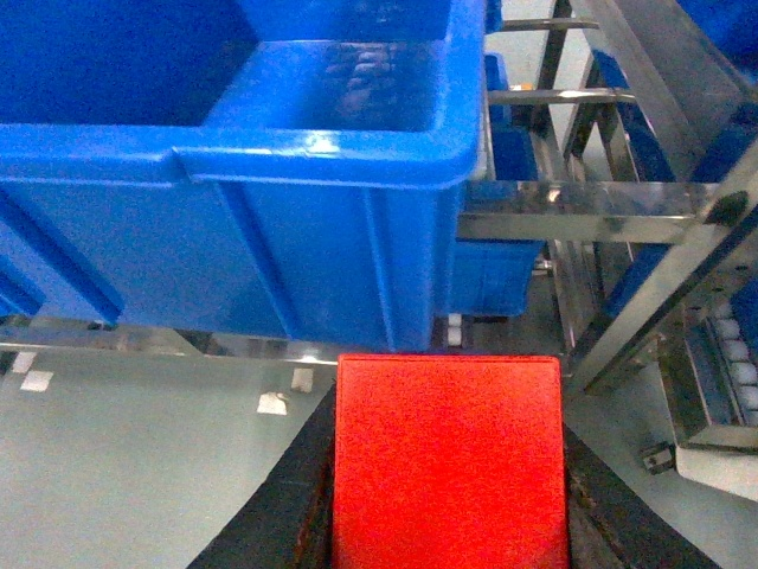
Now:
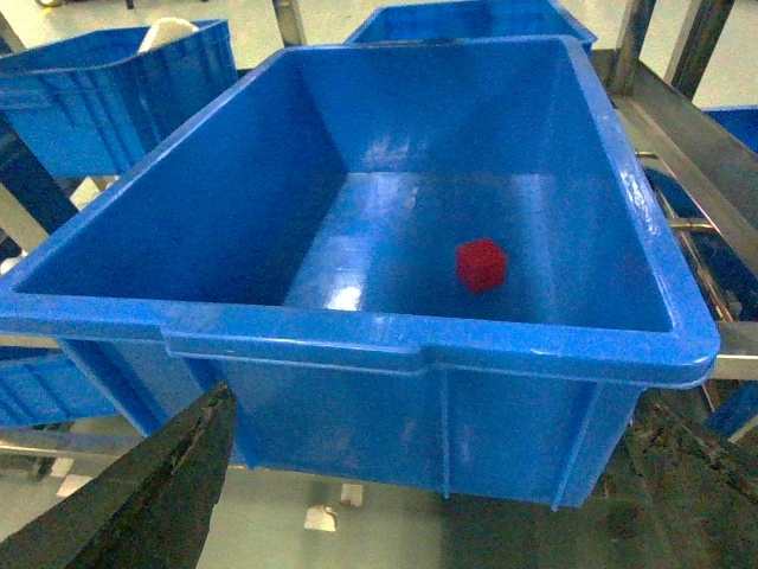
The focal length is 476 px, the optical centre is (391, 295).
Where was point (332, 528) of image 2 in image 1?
[283, 411]
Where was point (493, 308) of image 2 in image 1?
hidden
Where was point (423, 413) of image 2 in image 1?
[227, 242]
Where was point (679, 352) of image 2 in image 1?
[420, 147]
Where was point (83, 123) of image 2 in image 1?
out of view
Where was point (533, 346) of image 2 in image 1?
[278, 147]
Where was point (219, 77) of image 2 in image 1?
out of view
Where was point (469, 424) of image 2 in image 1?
[276, 254]
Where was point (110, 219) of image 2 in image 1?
out of view
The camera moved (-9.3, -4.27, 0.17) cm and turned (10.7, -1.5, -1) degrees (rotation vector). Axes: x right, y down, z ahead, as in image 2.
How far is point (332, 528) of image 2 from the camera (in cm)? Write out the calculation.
Match in image 1: (283, 411)
Lens distortion: small
Corrected for the turn = (283, 411) rotated by (-10.7, 1.5, 1) degrees = (286, 508)
Disparity in x = 286 - 332 = -46 px
Pixels from centre = 286 - 391 = -105 px
Depth = (focal length * move right - pixels from centre * move ahead) / disparity = (476 * (-9.3) - (-105) * 0.17) / (-46) = (-4426.8 - (-17.85)) / (-46) = -4408.95 / (-46) = 95.8 cm
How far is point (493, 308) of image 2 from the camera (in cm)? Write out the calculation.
Match in image 1: hidden, so can't triangulate
Depth: about 46.1 cm
